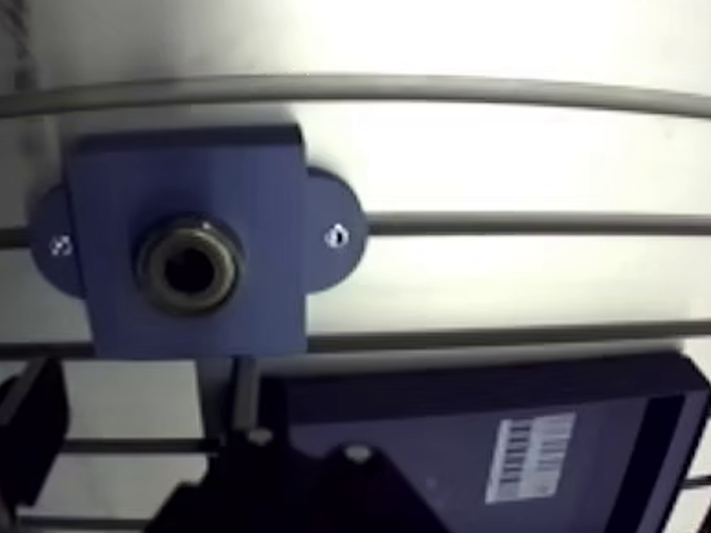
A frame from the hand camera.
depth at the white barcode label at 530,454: 303 millimetres
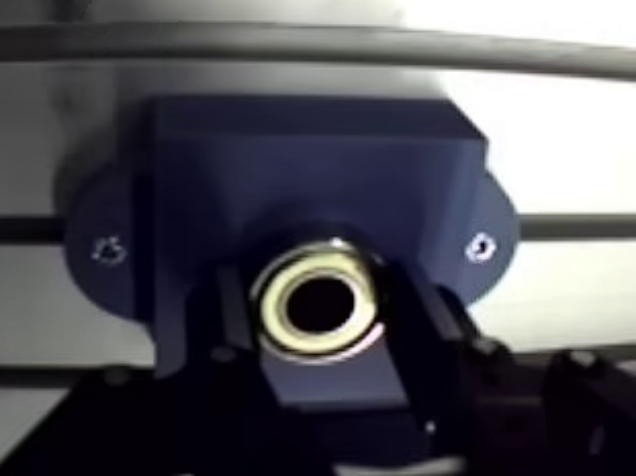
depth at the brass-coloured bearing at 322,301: 183 millimetres
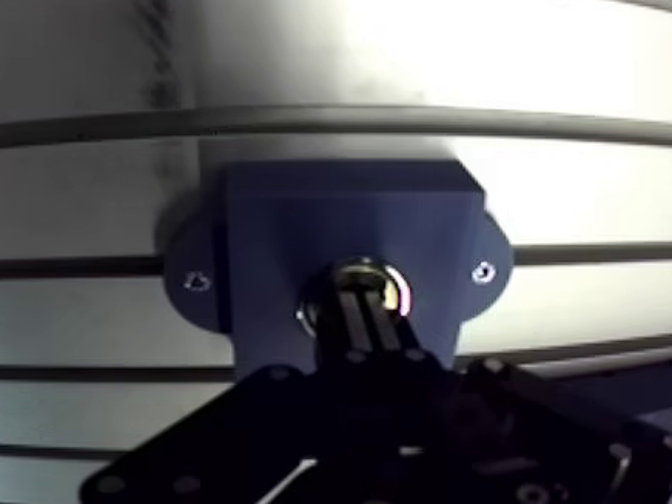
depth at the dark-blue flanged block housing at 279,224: 164 millimetres
